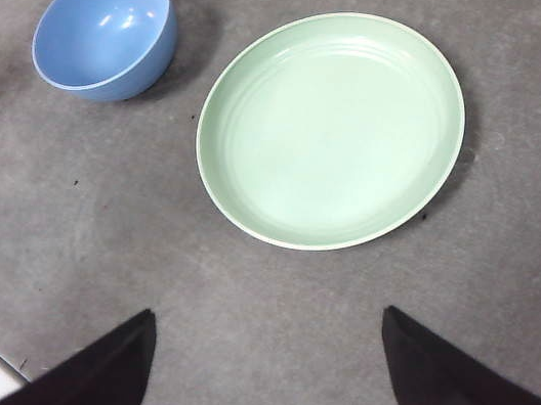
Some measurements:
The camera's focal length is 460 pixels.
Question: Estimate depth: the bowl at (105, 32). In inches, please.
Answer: 18 inches

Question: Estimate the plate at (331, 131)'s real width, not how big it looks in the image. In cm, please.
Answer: 20 centimeters

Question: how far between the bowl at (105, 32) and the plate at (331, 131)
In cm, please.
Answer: 26 centimeters

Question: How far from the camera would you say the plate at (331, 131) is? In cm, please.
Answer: 37 centimeters

